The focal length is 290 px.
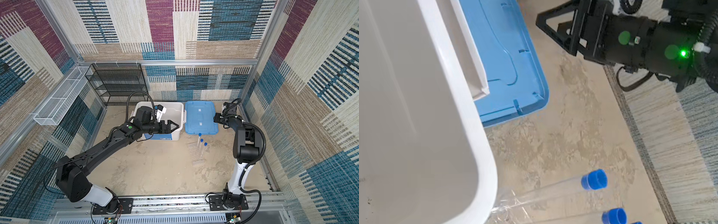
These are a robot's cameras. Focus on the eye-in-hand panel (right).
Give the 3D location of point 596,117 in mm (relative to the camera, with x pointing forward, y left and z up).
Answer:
(567, -112, -13)

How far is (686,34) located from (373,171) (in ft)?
1.160

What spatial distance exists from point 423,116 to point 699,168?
1.981 feet

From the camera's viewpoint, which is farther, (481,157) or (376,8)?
(376,8)

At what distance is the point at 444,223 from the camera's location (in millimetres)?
143

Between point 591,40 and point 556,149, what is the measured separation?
0.559 feet

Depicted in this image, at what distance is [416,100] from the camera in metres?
0.193

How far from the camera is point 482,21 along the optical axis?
1.462ft

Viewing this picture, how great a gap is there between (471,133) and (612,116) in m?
0.479

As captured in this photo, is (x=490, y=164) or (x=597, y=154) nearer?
(x=490, y=164)

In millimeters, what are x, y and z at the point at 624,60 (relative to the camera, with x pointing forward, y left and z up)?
(374, -107, 59)

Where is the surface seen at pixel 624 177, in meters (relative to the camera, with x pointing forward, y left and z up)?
(0.567, -0.171, -0.123)

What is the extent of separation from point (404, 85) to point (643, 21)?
28.3 centimetres

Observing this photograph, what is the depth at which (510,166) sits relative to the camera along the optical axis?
0.395m

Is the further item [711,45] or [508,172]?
[508,172]

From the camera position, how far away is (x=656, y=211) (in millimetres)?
602

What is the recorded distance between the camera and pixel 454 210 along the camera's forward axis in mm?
156

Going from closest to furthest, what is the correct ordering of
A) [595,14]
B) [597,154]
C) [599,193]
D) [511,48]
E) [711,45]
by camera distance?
1. [711,45]
2. [595,14]
3. [511,48]
4. [599,193]
5. [597,154]

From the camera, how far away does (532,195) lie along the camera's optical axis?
399 mm

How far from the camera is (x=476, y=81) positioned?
0.185m

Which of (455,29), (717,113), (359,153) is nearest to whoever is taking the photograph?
(455,29)

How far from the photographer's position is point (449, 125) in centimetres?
17.6

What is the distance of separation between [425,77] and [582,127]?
1.248 feet
